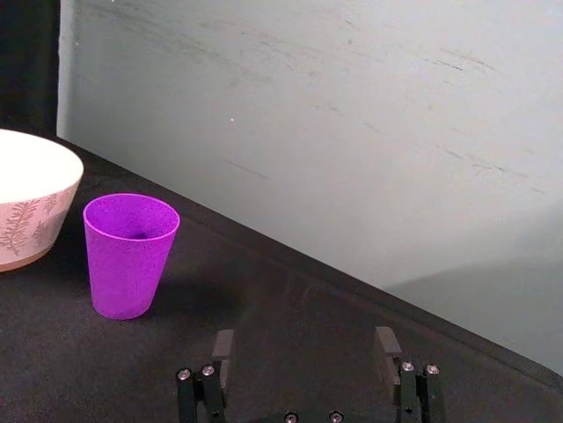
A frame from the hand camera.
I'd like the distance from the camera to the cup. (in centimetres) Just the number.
29.4

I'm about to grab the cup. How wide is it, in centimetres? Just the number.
5.4

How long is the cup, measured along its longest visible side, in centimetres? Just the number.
9.7

